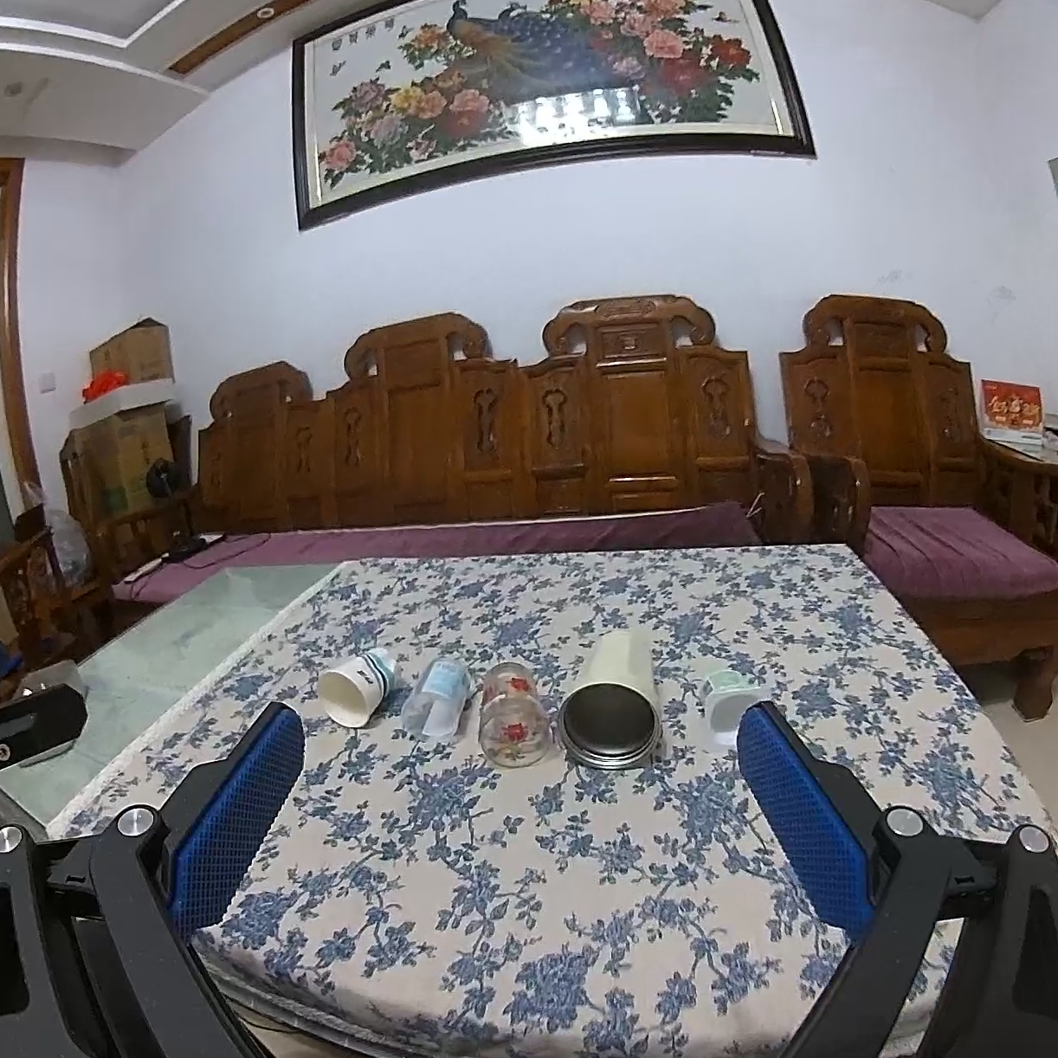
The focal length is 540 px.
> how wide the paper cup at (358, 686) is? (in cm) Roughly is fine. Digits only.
6
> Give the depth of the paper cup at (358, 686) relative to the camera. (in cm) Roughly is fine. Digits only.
53
